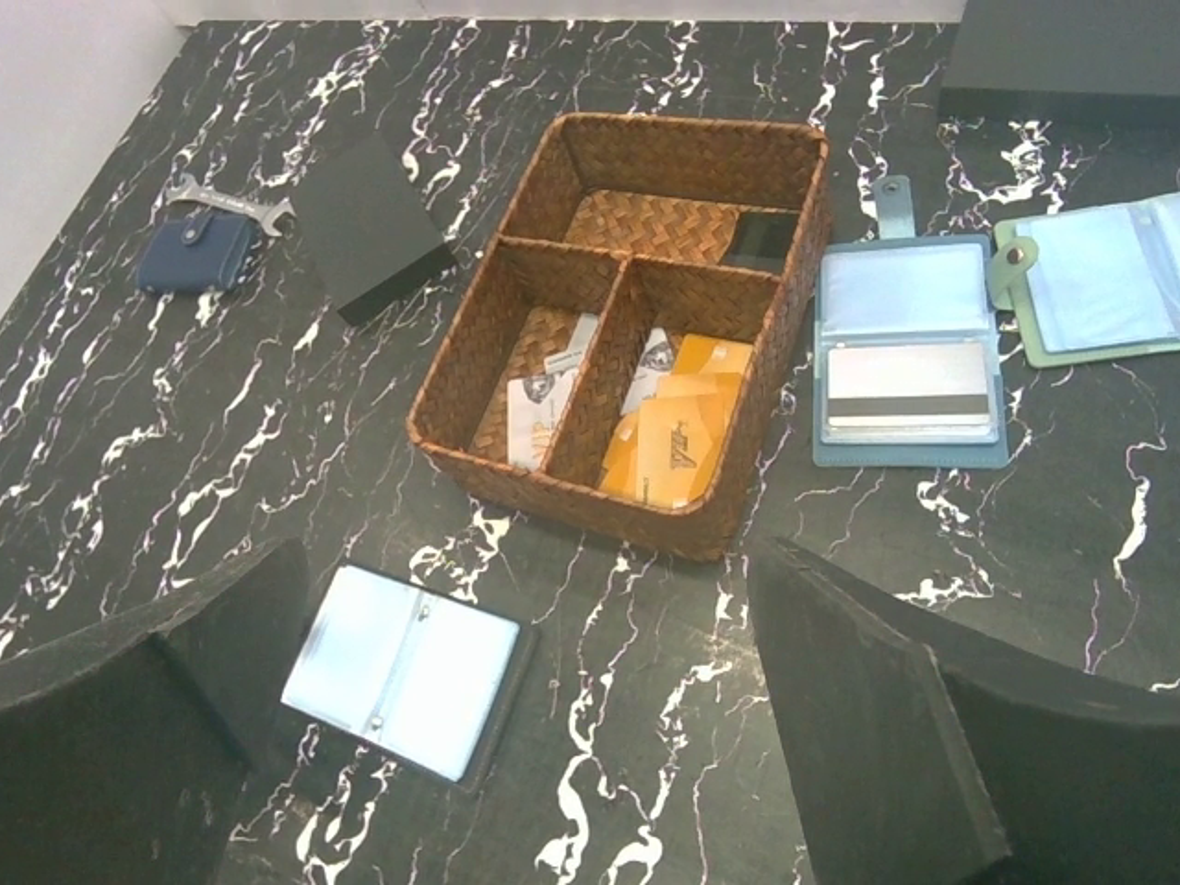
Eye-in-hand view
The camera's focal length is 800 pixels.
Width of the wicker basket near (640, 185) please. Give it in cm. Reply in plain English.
roughly 20.4 cm

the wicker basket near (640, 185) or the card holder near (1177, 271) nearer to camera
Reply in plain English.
Going with the card holder.

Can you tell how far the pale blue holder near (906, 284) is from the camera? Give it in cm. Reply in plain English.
Roughly 49.8 cm from the viewpoint.

